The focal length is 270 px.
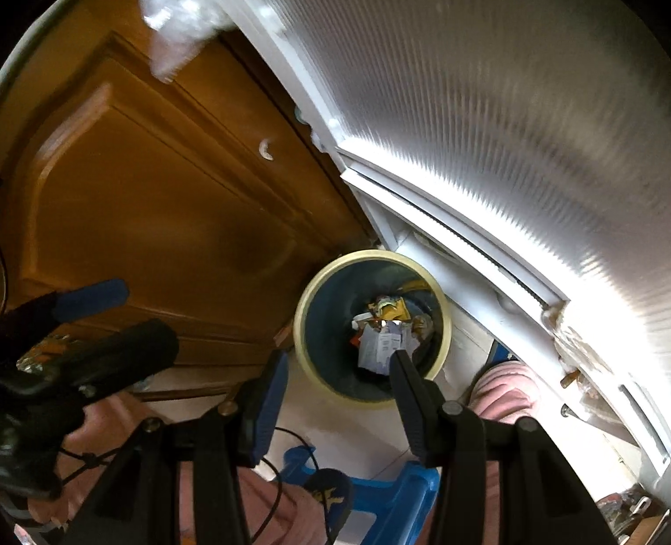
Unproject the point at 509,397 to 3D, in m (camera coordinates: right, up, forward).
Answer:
(0.301, -0.212, 0.355)

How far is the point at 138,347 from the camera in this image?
6.5 cm

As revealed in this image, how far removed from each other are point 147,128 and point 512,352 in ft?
1.939

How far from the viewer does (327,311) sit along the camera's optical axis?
1.602ft

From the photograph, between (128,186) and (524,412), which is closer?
(128,186)

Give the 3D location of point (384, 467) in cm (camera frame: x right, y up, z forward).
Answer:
(11.5, -45.5, 50.2)

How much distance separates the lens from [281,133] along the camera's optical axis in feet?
0.846

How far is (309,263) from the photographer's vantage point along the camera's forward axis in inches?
18.36

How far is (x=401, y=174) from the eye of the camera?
19.5 cm

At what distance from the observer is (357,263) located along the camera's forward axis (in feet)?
1.412

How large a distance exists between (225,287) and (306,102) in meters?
0.262

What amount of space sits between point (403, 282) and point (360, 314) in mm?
134

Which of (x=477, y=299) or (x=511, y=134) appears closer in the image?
(x=511, y=134)

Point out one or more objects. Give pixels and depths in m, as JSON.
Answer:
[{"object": "white cabinet", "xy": [491, 138], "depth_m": 0.107}]

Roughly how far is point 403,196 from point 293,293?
31.0 centimetres

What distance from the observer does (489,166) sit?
0.417ft

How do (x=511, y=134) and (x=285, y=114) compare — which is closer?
(x=511, y=134)

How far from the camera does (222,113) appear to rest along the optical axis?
19.8 cm
